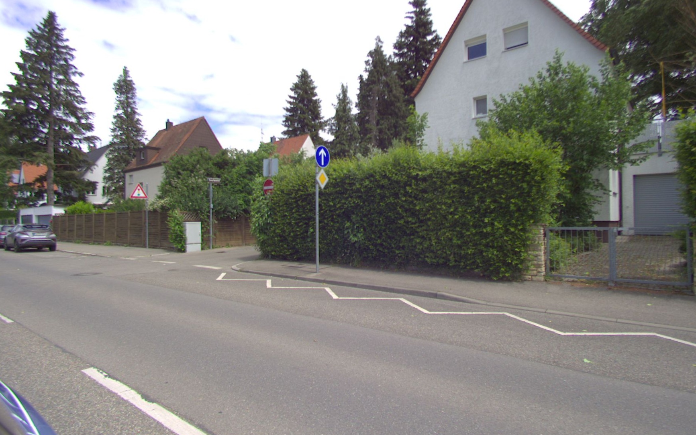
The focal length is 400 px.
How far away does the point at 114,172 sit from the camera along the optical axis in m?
46.9

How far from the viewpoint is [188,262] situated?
53.2 feet

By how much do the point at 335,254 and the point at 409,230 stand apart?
2.70m

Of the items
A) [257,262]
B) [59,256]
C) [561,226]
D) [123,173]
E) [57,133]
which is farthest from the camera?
[57,133]

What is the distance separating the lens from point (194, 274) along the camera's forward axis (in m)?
12.3

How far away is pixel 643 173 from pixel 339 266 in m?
12.5

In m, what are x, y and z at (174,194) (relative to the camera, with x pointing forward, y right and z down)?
(19.67, -8.59, -1.10)

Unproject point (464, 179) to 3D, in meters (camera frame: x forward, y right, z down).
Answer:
(9.51, 2.74, -0.86)

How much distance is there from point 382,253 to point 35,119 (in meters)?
54.2

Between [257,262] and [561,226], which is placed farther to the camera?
[257,262]

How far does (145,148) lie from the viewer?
1932 inches

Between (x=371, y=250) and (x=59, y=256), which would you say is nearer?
(x=371, y=250)

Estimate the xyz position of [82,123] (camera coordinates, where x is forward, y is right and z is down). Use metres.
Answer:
(48.91, -33.02, -11.31)

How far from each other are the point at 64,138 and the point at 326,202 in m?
47.4

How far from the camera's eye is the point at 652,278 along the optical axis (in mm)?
8911

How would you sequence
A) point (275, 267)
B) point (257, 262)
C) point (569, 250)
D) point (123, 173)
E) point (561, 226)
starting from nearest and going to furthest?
point (569, 250) → point (561, 226) → point (275, 267) → point (257, 262) → point (123, 173)

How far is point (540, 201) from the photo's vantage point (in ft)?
28.8

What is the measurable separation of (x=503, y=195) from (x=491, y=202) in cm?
32

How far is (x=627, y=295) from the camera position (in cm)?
757

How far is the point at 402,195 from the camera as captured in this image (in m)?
10.6

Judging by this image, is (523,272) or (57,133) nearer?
(523,272)

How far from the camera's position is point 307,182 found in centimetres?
1290

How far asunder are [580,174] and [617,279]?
3468 millimetres
